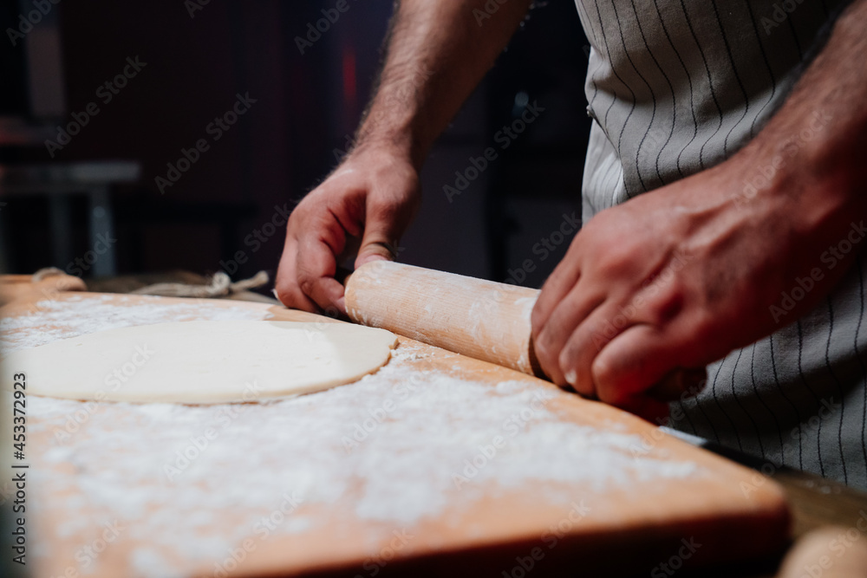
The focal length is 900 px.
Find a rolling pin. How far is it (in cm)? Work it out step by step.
Position in the image: (464, 318)
Edge pixels: (344, 282), (693, 388)
Apparent size = sqrt((693 - 344)^2 + (388 - 282)^2) = 365 px
Physical size ≈ 27.0 cm
Distance from the camera = focal length * physical size / apparent size = 900 * 27.0 / 365 = 66.6 cm
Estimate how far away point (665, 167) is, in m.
0.684
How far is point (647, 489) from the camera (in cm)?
45.6
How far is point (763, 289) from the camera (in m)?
0.504
